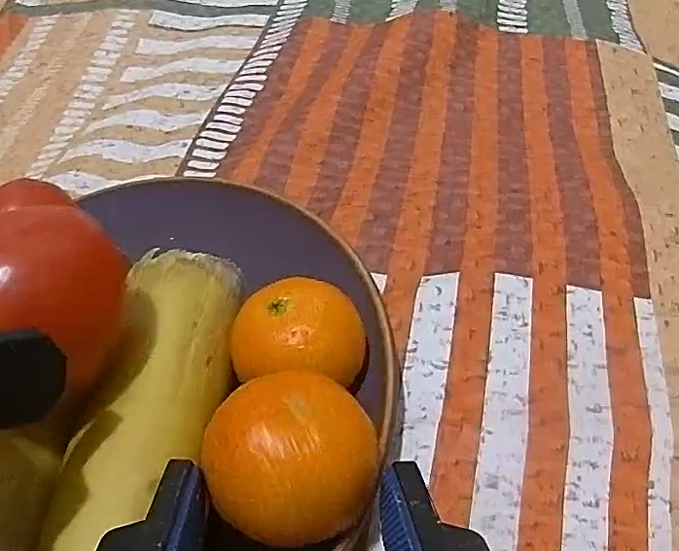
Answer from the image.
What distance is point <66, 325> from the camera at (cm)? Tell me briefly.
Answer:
The distance between the lens and point <66, 325> is 11.6 cm.
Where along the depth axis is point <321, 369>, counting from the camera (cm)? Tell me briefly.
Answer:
Looking through the camera, point <321, 369> is about 13.9 cm away.
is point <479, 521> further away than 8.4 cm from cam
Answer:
yes
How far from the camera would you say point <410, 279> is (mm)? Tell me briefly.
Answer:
The range from the camera to point <410, 279> is 194 mm.
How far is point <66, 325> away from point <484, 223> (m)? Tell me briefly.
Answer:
The segment joining point <66, 325> and point <484, 223> has a length of 0.146 m.
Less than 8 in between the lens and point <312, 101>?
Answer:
no
